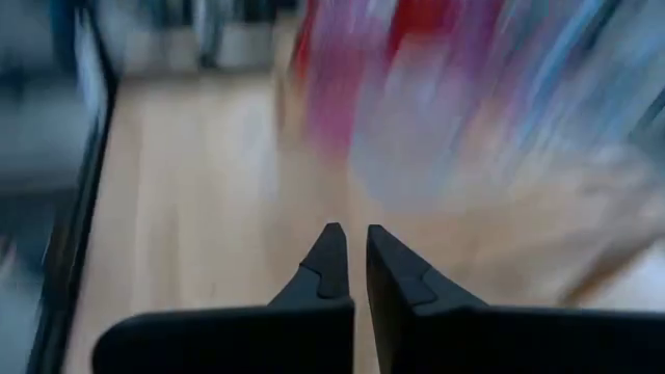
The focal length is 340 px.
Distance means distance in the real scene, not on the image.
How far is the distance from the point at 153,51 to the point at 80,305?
0.554 m

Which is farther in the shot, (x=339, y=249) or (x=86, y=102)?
(x=86, y=102)

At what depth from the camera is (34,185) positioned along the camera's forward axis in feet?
1.416

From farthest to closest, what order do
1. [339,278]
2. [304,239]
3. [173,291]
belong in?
[304,239]
[173,291]
[339,278]

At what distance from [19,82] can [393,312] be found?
799 mm

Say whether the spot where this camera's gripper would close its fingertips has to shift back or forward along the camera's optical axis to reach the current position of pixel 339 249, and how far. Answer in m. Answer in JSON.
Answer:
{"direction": "back", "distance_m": 0.028}

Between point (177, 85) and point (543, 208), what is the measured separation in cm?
65.2

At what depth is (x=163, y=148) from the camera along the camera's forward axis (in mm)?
506

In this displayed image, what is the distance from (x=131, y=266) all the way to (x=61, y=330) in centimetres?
7.8

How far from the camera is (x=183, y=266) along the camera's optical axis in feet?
1.196

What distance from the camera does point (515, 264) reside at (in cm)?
39.7

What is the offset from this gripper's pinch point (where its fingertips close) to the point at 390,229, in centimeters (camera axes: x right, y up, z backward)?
(6.3, -3.8, -31.3)

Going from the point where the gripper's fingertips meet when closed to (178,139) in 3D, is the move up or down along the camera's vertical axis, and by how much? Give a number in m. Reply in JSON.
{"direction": "up", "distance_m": 0.088}

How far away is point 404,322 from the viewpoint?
68mm

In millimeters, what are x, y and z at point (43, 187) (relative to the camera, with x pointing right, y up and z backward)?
(-372, -5, -430)

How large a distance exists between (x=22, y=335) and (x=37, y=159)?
27.4cm

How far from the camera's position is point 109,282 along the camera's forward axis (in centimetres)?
34.7

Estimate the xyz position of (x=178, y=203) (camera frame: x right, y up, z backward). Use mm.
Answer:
(-196, -24, -430)

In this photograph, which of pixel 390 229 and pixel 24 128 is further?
pixel 24 128

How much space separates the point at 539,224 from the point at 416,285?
45.9 cm

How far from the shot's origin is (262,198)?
44.3 centimetres

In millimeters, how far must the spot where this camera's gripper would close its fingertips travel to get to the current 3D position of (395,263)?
33

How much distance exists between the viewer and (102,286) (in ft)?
1.123

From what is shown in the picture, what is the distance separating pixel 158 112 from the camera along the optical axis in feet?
1.870

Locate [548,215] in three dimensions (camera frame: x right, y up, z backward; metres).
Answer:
(0.297, -0.043, -0.456)

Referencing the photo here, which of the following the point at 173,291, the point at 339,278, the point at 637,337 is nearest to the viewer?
the point at 637,337

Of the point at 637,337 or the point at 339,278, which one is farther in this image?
the point at 339,278
